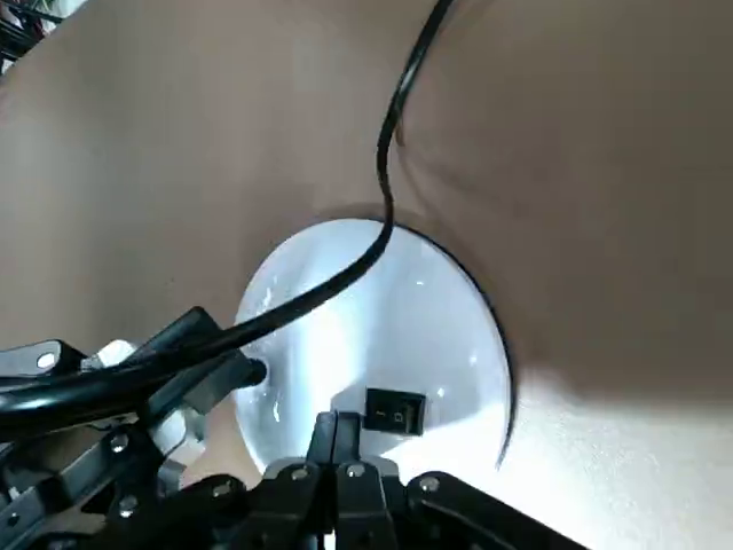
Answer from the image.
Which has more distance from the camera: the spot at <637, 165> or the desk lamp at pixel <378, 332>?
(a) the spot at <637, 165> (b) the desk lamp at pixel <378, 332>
b
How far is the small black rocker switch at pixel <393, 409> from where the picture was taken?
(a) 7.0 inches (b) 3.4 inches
a
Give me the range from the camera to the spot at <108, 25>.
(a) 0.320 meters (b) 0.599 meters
a
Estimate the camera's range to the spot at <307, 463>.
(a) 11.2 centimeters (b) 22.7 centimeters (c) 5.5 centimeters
a
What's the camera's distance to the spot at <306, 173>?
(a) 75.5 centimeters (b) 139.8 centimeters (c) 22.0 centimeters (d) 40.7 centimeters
c
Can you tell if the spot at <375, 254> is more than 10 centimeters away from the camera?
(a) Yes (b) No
a
